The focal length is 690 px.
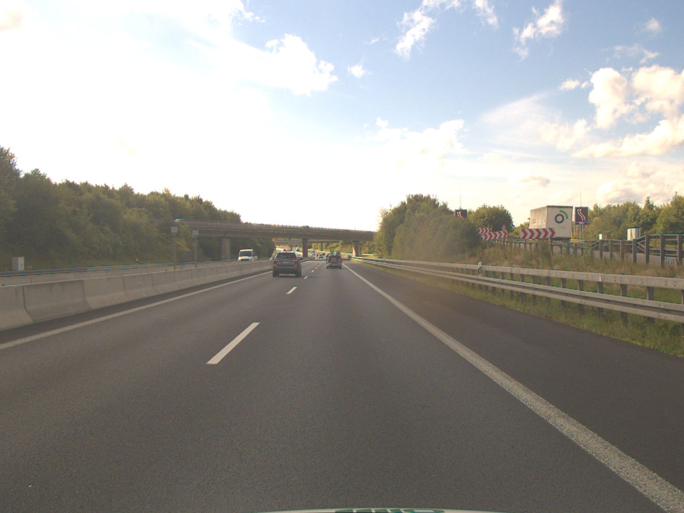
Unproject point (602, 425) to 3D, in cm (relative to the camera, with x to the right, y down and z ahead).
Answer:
(240, 147, 631)

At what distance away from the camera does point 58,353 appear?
10.7 meters

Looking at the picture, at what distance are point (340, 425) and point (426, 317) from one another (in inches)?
442

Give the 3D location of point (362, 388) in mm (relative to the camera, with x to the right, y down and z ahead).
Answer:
(238, 1463, 8004)

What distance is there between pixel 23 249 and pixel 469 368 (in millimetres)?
61724

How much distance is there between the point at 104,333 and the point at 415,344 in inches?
232

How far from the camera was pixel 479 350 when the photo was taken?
11373 mm

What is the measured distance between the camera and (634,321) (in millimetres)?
15223

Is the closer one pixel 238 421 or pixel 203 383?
pixel 238 421

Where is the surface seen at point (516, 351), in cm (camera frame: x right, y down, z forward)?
(289, 150, 1140)

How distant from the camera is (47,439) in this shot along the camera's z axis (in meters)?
5.58

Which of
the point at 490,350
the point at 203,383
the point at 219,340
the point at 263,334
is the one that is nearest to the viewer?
the point at 203,383

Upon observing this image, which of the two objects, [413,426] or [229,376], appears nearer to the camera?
[413,426]

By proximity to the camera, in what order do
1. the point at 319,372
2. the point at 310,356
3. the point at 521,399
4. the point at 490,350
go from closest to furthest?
the point at 521,399, the point at 319,372, the point at 310,356, the point at 490,350

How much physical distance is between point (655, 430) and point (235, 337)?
8233 millimetres

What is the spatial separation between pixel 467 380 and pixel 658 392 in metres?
2.20

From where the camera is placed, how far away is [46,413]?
266 inches

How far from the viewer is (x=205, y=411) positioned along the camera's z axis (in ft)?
22.2

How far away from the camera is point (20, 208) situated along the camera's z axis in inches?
2428

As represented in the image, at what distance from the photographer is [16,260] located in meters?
56.7

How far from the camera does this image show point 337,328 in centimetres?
1458

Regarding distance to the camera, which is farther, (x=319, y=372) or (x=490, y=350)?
(x=490, y=350)

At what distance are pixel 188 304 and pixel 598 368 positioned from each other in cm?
1406
